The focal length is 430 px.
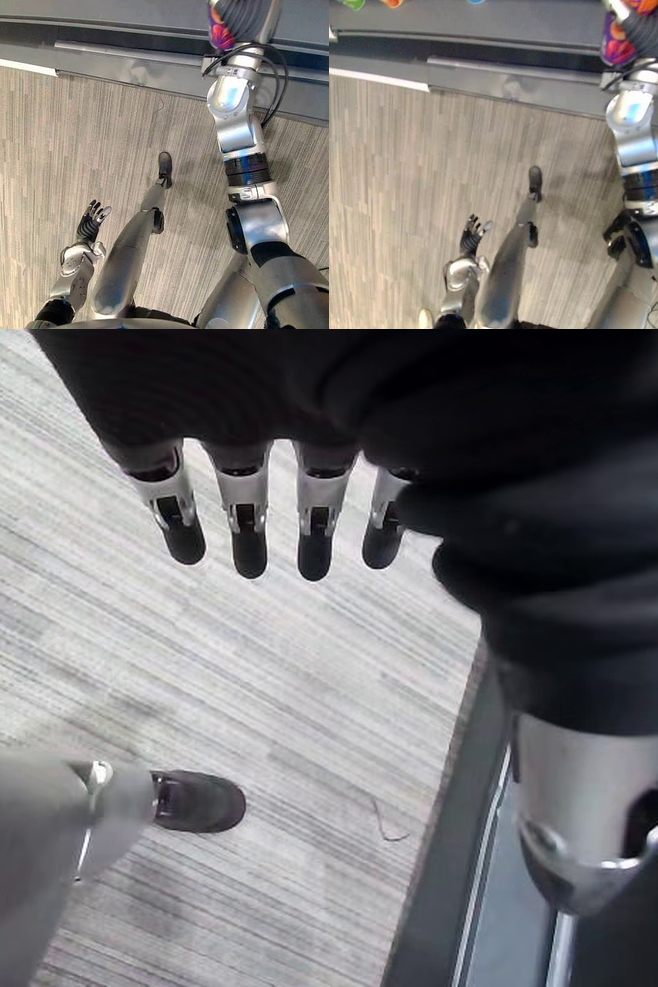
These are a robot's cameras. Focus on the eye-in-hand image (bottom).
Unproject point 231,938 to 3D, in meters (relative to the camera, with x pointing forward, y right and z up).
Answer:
(0.487, -0.115, -0.328)

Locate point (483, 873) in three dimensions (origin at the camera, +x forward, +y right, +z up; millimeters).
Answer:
(489, 172, -241)

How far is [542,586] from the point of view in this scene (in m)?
0.07

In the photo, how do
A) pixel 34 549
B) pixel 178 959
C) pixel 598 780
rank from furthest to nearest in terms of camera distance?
pixel 34 549 > pixel 178 959 > pixel 598 780

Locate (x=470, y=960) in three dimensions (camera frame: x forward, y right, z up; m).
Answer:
(0.449, 0.147, -0.315)

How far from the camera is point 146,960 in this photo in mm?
453

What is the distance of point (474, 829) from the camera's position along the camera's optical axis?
1.752ft

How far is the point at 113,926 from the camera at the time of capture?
0.45 metres

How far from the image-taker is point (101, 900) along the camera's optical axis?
1.498ft

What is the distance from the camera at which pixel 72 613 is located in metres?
0.53

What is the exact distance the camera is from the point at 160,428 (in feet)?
0.28

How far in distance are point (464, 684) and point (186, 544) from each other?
24.97 inches

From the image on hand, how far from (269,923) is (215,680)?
0.31 metres

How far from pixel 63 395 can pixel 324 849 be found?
0.74 metres

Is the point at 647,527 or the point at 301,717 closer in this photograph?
the point at 647,527

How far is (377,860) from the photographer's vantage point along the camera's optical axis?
1.894 ft

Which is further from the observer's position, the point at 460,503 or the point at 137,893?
the point at 137,893

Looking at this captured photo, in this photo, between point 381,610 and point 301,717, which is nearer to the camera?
point 301,717

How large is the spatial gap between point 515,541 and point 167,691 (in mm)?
536

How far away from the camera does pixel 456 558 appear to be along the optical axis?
0.07 metres

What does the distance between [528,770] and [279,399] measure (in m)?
0.09

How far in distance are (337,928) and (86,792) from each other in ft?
1.43

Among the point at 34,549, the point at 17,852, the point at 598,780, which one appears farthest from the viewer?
the point at 34,549
